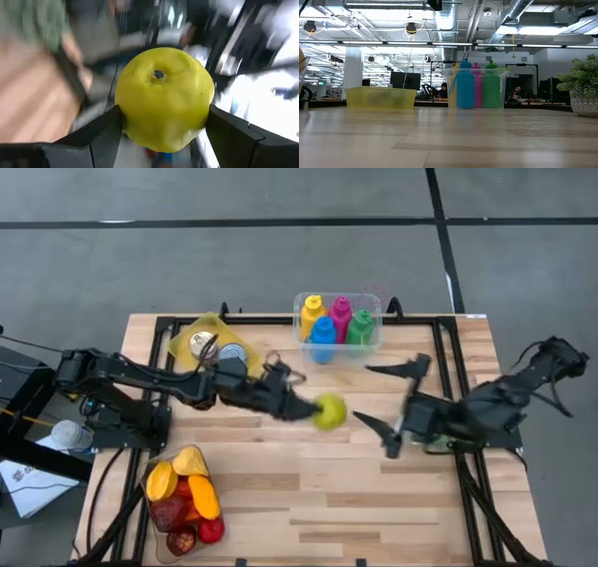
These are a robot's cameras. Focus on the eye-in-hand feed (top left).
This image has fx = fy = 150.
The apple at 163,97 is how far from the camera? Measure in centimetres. around 8.5 cm
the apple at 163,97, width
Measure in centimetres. around 6.1 cm
